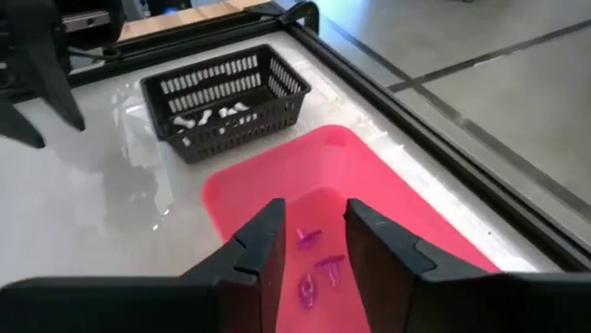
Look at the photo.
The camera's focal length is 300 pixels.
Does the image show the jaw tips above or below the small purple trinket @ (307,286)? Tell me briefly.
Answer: In the image, the jaw tips are above the small purple trinket @ (307,286).
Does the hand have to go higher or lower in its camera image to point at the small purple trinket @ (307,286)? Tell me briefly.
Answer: Down, as the camera sees it.
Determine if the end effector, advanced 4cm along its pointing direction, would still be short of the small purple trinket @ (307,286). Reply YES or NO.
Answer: YES.
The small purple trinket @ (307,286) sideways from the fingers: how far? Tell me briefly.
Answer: Close to 0.1cm left.
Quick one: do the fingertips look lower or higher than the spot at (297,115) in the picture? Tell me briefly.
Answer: In the picture, the fingertips appear lower than the spot at (297,115).
